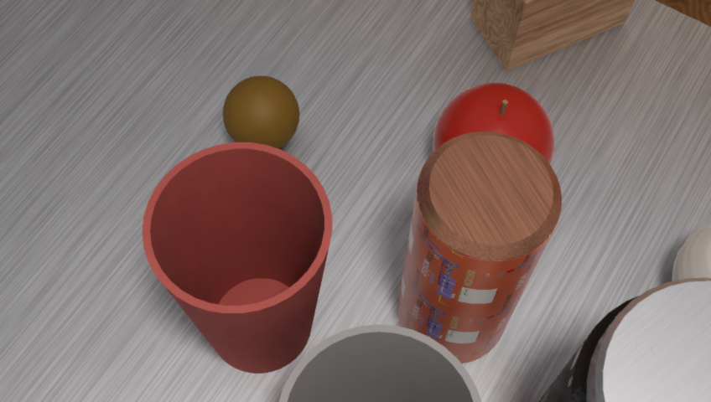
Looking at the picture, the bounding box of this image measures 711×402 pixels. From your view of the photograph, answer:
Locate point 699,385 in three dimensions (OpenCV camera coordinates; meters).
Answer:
(0.106, 0.057, 0.284)

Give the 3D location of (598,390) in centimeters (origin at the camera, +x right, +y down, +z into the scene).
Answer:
(7.5, 5.8, 28.4)

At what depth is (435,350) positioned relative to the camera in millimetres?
354

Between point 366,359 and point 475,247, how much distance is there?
80 mm

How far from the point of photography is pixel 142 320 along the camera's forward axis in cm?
45.1

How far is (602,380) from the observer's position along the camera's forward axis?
285 millimetres

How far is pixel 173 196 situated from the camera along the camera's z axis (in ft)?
1.201

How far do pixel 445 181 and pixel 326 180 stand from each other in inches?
6.24

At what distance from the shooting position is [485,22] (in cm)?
51.9

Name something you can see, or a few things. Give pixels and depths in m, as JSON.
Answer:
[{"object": "can", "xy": [475, 239], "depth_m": 0.326}, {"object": "ball", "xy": [261, 111], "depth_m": 0.462}]

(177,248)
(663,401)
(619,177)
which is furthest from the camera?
(619,177)

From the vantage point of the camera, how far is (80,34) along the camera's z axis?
0.527 meters

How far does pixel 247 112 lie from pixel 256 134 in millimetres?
12

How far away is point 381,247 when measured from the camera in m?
0.471

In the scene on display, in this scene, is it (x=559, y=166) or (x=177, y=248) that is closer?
(x=177, y=248)

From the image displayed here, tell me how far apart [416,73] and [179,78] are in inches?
5.21

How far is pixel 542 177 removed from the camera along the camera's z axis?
33.8 cm

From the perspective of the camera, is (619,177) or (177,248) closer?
(177,248)
